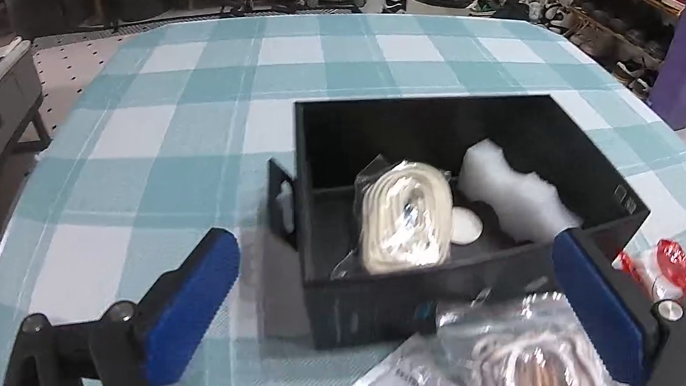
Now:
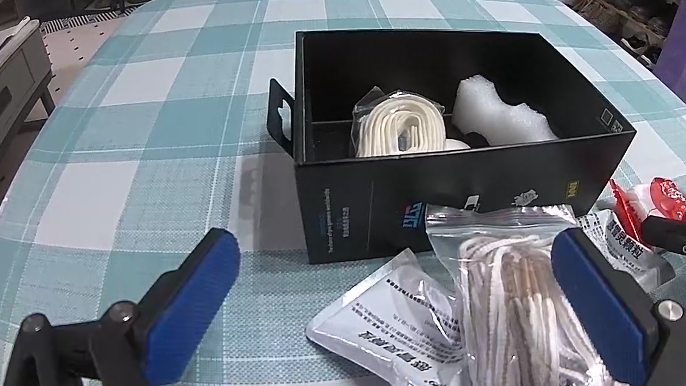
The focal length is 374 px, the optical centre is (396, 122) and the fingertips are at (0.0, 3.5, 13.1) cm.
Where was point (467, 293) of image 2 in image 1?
out of view
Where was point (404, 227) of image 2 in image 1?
[413, 319]
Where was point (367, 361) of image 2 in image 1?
out of view
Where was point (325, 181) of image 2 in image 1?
[336, 294]
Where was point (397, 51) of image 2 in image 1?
[400, 117]
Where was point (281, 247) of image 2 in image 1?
[287, 331]
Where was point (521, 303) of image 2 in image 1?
out of view
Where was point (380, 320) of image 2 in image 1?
out of view
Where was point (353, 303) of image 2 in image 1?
out of view
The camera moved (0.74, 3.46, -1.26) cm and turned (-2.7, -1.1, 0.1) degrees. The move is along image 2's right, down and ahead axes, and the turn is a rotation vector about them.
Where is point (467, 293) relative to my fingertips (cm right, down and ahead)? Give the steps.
In image 1: out of view, so can't triangulate
Depth by eye ~ 12.7 cm
Right of the camera ~ 2.6 cm
Down from the camera ~ 6.4 cm
From the fingertips = (right, down, depth) - fingertips = (2.6, 6.4, 12.7) - (0.0, 3.5, 13.1) = (2.6, 2.9, -0.4) cm
Between the fingers? no
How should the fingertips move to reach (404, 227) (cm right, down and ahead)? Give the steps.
In image 1: (413, 319)
Lens distortion: too large to triangulate
Depth by eye ~ 17.4 cm
Right of the camera = (x - centre x) * depth / focal length = (404 - 396) * 17.4 / 374 = 0.4 cm
Down from the camera = (y - centre y) * depth / focal length = (227 - 122) * 17.4 / 374 = 4.9 cm
From the fingertips = (right, down, depth) - fingertips = (0.4, 4.9, 17.4) - (0.0, 3.5, 13.1) = (0.4, 1.4, 4.3) cm
Between the fingers? no
